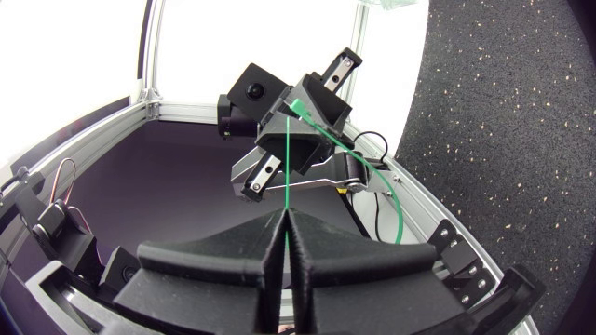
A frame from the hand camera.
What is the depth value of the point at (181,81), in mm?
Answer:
around 678 mm
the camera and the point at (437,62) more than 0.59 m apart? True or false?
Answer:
false
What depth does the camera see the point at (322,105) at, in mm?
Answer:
around 163 mm
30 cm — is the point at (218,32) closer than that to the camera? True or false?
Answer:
false
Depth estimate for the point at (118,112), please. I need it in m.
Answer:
around 0.482 m
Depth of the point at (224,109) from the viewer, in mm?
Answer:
around 241 mm
